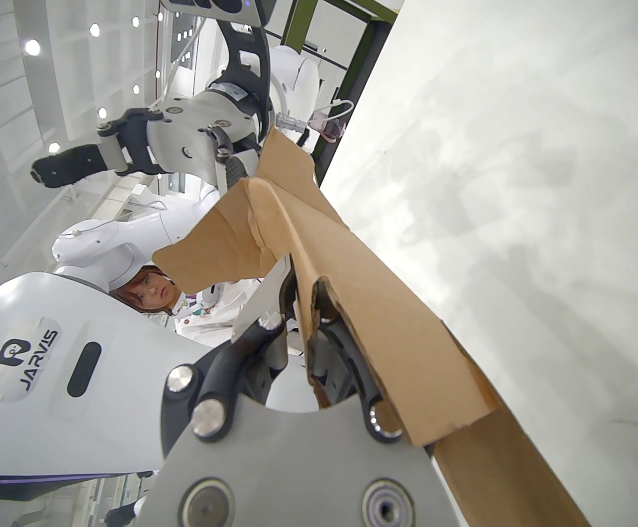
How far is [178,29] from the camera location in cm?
535.5

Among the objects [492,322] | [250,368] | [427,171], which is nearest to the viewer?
[250,368]

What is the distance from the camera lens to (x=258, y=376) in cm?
7.4

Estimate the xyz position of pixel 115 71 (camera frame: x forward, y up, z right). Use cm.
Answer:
(462.9, 377.8, -418.4)

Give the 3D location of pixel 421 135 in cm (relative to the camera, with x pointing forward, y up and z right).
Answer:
(33.9, 16.7, 15.8)

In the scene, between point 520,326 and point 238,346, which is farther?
point 520,326

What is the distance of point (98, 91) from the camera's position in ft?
14.407

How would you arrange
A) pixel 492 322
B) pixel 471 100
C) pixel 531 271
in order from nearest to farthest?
pixel 531 271 → pixel 492 322 → pixel 471 100

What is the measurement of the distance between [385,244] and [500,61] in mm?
265

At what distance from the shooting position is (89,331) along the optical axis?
0.305 m

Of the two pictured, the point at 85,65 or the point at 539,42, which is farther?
the point at 85,65

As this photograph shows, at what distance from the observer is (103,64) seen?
428.3 cm

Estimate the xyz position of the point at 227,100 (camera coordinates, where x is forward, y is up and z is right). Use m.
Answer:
(0.182, 0.117, -0.067)

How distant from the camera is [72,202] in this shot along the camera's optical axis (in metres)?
4.419

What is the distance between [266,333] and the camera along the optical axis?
7.9cm

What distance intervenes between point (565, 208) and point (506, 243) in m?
0.053

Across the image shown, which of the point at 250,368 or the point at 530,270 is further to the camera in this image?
the point at 530,270

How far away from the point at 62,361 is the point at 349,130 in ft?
2.164

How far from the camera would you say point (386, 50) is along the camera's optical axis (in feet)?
1.489

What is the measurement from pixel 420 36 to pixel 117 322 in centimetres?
65.8

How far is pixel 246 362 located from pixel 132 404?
377 mm

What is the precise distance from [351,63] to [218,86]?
1043 millimetres

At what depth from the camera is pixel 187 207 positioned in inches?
19.06
